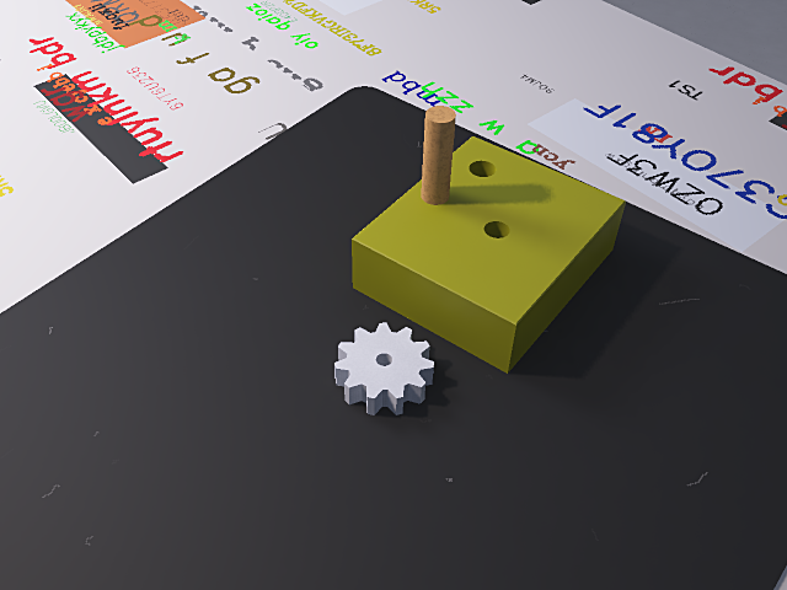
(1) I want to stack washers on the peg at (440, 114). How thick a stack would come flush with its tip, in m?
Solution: 0.04
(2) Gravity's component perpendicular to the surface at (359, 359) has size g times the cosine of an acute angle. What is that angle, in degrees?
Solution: 0
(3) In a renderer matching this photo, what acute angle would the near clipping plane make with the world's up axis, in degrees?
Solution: 46
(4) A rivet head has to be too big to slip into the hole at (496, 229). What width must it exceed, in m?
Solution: 0.01
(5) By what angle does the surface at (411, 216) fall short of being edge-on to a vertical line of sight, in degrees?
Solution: 90
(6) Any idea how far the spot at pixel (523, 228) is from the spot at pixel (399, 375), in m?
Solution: 0.09
